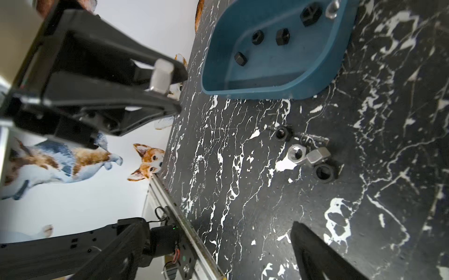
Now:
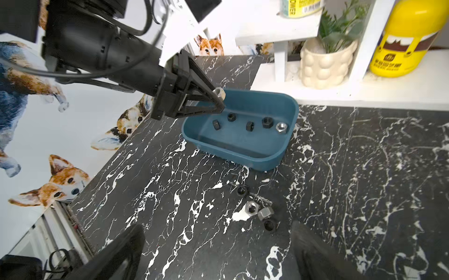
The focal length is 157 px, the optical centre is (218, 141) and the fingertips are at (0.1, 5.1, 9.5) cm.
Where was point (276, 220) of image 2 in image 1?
[335, 163]
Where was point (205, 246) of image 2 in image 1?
[251, 200]
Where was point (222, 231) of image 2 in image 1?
[266, 184]
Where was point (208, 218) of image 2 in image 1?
[250, 172]
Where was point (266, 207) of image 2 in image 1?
[317, 149]
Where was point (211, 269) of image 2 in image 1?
[261, 223]
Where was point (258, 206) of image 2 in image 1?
[306, 149]
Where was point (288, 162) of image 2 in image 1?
[356, 66]
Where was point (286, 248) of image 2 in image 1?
[356, 200]
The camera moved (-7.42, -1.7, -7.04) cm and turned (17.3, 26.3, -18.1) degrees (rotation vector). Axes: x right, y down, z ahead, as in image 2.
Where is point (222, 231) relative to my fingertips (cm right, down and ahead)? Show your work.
Match in image 1: (266, 184)
Lens distortion: small
With the camera's turn undone = (266, 184) rotated by (-17.3, -26.3, 18.1) degrees = (168, 244)
Parallax in x = 168 - 222 = -54 px
Pixels from centre = 168 - 218 = -50 px
Depth = (focal length · move right - pixels from centre · move ahead) / parallax = (157 · (-7.42) - (-50) · (-7.04)) / (-54) = (-1164.94 - 352) / (-54) = -1516.94 / (-54) = 28.1 cm
Right of the camera ≈ 0.7 cm
Down from the camera ≈ 15.0 cm
Offset = (right, down, depth) - fingertips = (0.7, 15.0, 28.1) - (0.1, 5.1, 9.5) = (0.6, 9.9, 18.6) cm
Is that point where the fingertips would close? no
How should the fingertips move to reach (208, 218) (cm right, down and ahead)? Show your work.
Match in image 1: (250, 172)
Lens distortion: small
With the camera's turn undone = (250, 172) rotated by (-17.3, -26.3, 18.1) degrees = (155, 226)
Parallax in x = 155 - 208 = -53 px
Pixels from centre = 155 - 218 = -63 px
Depth = (focal length · move right - pixels from centre · move ahead) / parallax = (157 · (-7.42) - (-63) · (-7.04)) / (-53) = (-1164.94 - 443.52) / (-53) = -1608.46 / (-53) = 30.3 cm
Right of the camera ≈ -1.9 cm
Down from the camera ≈ 13.8 cm
Offset = (right, down, depth) - fingertips = (-1.9, 13.8, 30.3) - (0.1, 5.1, 9.5) = (-2.0, 8.7, 20.8) cm
Is that point where the fingertips would close? no
